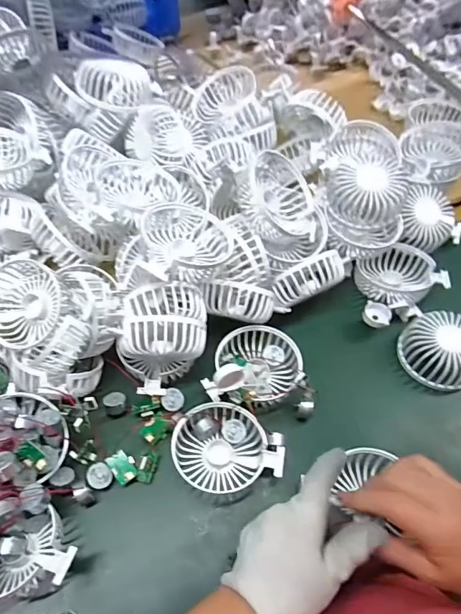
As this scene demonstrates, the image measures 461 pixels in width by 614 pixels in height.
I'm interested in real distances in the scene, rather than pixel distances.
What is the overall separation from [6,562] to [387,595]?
1.140 feet

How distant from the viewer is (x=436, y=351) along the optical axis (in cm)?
45.3

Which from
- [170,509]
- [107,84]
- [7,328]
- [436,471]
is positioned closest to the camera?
[436,471]

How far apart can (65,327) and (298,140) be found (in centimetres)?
44.3

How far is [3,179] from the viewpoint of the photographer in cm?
44.3

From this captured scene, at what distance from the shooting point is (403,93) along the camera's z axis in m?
0.753

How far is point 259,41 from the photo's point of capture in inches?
33.50

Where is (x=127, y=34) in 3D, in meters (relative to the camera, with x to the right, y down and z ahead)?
(-0.190, -0.480, 0.798)

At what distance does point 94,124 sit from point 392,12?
65.4cm

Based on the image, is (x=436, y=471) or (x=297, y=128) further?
(x=297, y=128)

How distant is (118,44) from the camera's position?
0.799m

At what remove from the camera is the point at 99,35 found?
78.7 centimetres

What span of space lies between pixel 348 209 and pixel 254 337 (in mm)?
174

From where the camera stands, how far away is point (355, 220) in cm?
50.0

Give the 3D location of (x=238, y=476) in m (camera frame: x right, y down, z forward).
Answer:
(0.007, 0.163, 0.381)

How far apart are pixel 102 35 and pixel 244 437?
0.762 meters

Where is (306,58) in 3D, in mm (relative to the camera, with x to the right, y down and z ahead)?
(131, -438, 822)

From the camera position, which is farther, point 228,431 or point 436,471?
point 228,431

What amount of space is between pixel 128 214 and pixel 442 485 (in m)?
0.359

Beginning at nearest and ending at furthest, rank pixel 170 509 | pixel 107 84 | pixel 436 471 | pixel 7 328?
pixel 436 471 < pixel 170 509 < pixel 7 328 < pixel 107 84

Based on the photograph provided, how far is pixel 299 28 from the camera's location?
0.816 m

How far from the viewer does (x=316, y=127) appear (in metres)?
0.615

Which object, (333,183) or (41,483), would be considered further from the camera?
(333,183)
